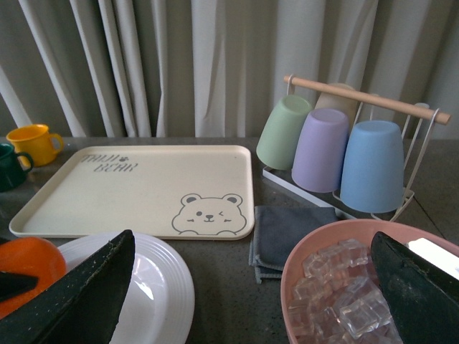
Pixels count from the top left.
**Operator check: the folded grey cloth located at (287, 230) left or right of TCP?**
Right.

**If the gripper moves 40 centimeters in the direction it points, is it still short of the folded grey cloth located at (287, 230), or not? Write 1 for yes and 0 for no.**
0

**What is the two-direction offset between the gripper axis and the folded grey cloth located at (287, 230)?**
Right 7.3 centimeters, down 20.0 centimeters.

